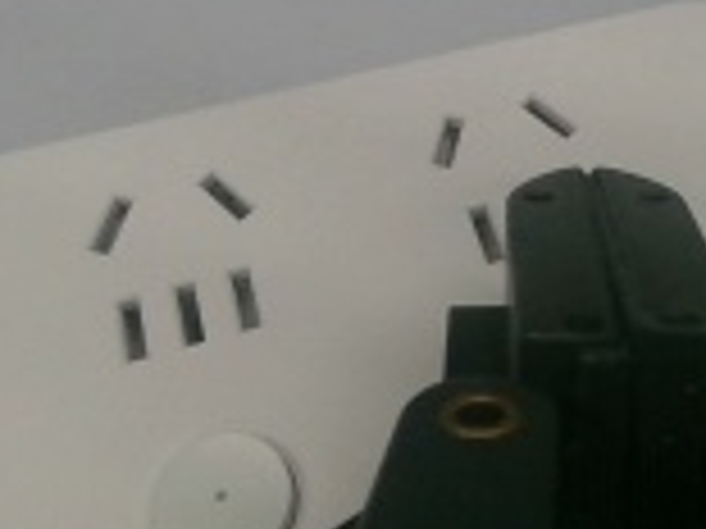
Where in the image can you see the power strip? Format: JSON
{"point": [198, 307]}
